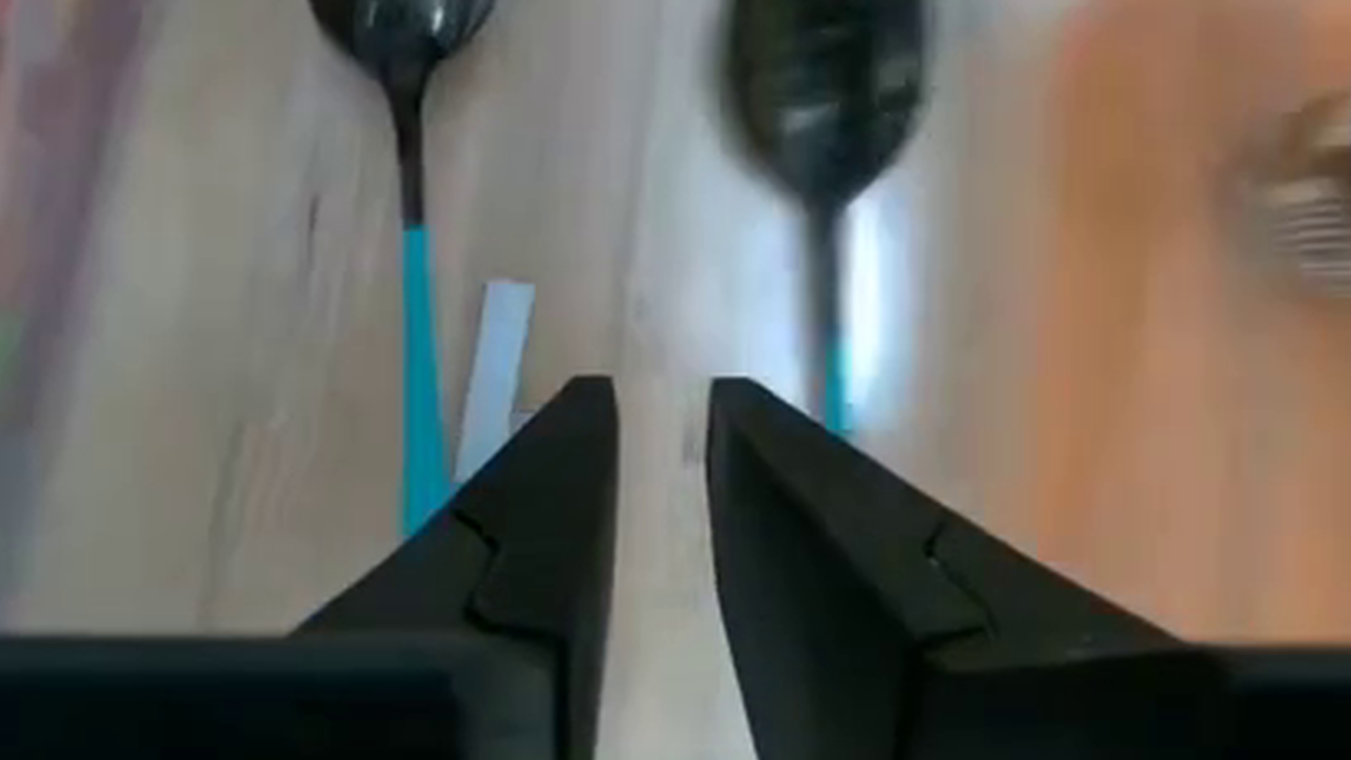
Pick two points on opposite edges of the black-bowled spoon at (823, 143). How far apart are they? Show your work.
Real size ~ 3.1 cm
Opposite edges: (744, 143), (903, 143)
Size in the image = 903 - 744 = 159 px
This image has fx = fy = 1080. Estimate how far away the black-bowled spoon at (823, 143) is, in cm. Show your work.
Distance from the camera = focal length * real size / size in the image = 1080 * 3.1 / 159 = 21.1 cm
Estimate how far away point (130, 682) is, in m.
0.04
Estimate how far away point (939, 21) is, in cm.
22.9
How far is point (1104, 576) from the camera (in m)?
0.21
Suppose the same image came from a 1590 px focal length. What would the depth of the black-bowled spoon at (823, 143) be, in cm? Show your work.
Distance from the camera = focal length * real size / size in the image = 1590 * 3.1 / 159 = 31.0 cm
